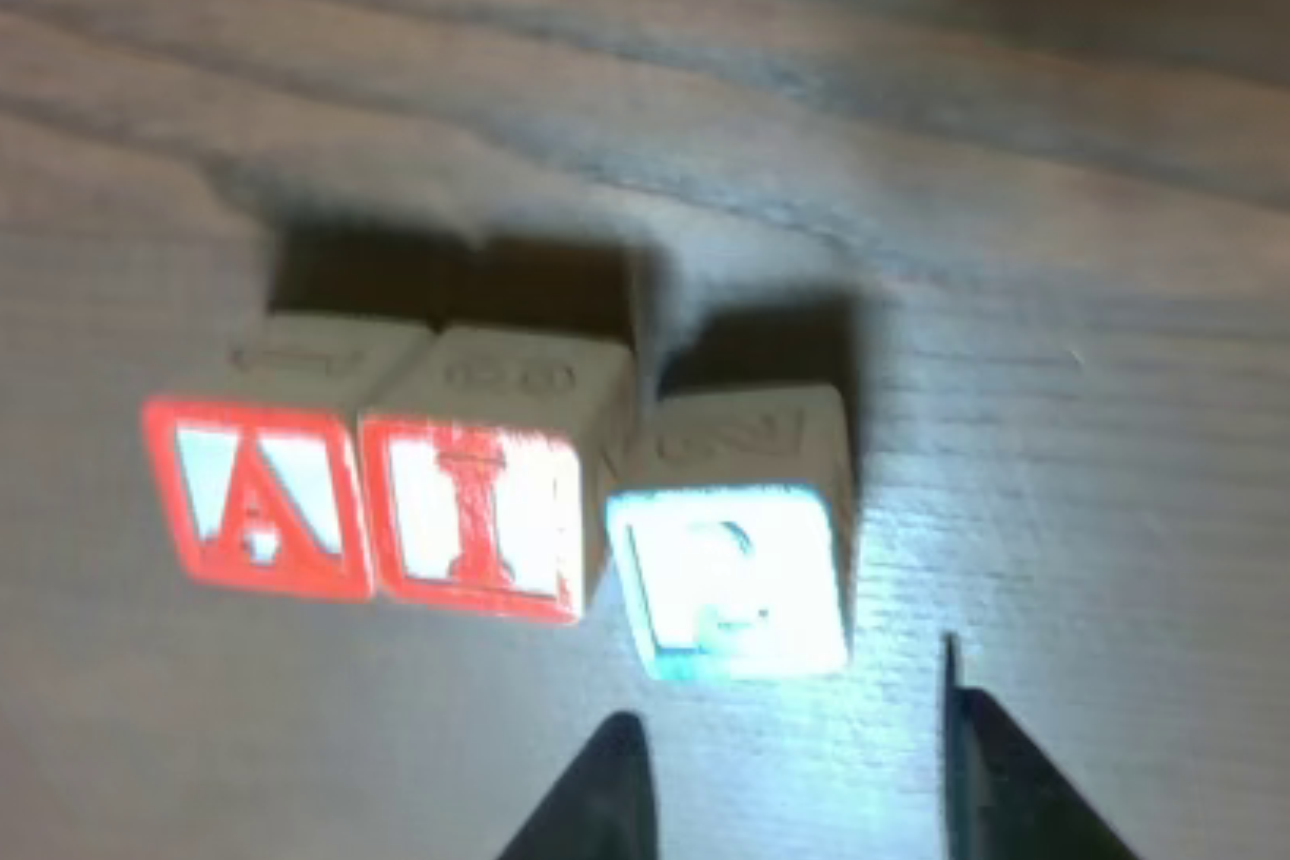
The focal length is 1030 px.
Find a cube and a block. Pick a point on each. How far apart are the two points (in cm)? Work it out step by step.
Cube: at (728, 510), depth ~ 12.9 cm
Block: at (251, 428), depth ~ 13.4 cm
Gap in the image plane ~ 6.4 cm
Depth gap = 13.4 - 12.9 = 0.5 cm
Straight-line distance = sqrt(gap in the image plane**2 + depth gap**2) = sqrt(6.4**2 + 0.5**2) = 6.4 cm
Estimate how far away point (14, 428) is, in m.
0.178
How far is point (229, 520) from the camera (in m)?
0.142
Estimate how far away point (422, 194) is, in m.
0.148
